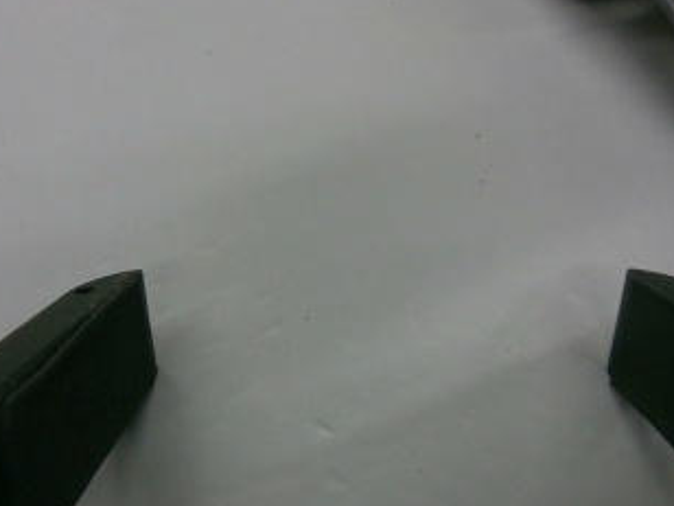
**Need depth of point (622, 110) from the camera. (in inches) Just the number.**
6.6

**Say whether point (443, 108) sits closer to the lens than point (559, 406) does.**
No

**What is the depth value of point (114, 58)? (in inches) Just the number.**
6.1

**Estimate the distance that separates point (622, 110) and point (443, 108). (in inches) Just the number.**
2.6

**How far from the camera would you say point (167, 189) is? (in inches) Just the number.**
5.3

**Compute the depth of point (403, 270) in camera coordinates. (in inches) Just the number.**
5.4

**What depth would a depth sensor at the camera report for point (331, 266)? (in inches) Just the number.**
5.4

